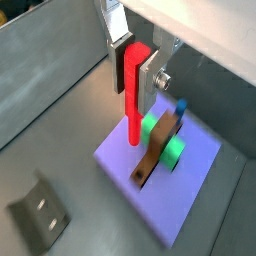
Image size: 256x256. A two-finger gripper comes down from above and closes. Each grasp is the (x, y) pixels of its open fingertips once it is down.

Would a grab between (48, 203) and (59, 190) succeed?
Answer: Yes

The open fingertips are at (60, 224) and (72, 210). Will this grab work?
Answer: No

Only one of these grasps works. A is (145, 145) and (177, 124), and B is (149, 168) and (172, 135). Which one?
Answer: A

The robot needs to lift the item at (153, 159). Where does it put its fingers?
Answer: [[148, 131], [187, 148]]

